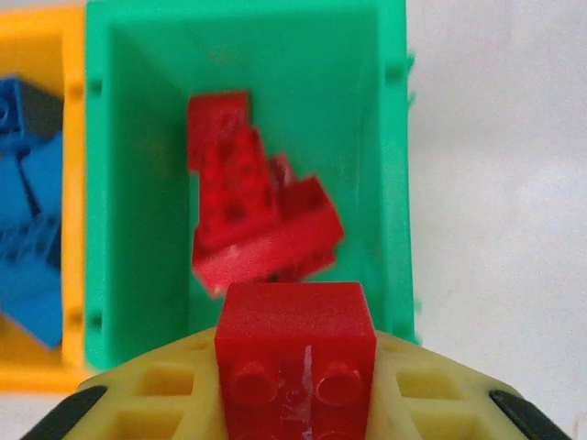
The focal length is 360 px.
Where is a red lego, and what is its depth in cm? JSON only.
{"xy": [294, 343], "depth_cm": 6.9}
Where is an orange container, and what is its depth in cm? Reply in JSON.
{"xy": [41, 40], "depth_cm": 14.7}
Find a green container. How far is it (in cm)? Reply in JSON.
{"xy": [323, 64], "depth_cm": 17.1}
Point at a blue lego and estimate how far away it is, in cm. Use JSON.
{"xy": [31, 114], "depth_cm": 18.4}
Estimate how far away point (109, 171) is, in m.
0.136
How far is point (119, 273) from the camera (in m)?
0.141
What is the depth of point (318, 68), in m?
0.175
